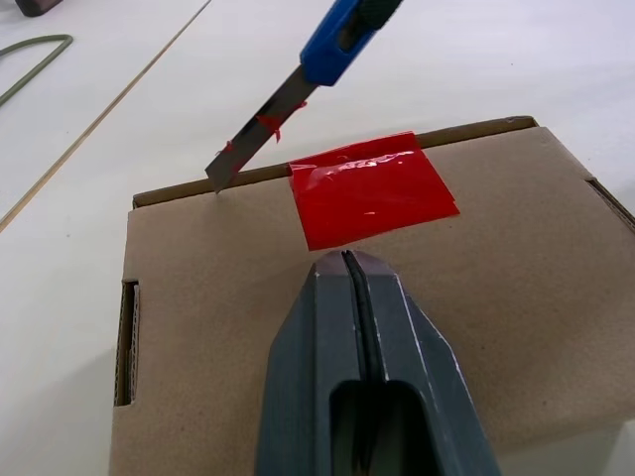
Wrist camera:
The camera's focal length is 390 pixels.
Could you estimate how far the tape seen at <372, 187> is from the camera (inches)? 4.9 in
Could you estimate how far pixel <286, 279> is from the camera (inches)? 4.1 in
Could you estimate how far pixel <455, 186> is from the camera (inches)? 4.8 in
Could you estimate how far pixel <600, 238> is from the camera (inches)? 4.2 in
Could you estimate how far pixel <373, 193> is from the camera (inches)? 4.8 in
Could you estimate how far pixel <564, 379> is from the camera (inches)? 3.4 in
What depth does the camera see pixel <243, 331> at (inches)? 3.8 in
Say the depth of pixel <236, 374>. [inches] 3.6 in
